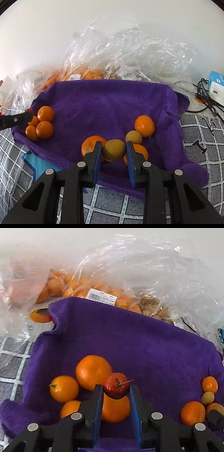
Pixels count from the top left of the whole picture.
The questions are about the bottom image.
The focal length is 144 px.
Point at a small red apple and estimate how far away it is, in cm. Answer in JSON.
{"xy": [116, 385], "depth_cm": 11.0}
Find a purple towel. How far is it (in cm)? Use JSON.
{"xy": [141, 344], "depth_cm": 24.9}
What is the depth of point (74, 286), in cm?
25.5
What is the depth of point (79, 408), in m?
0.084
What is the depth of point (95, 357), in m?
0.161
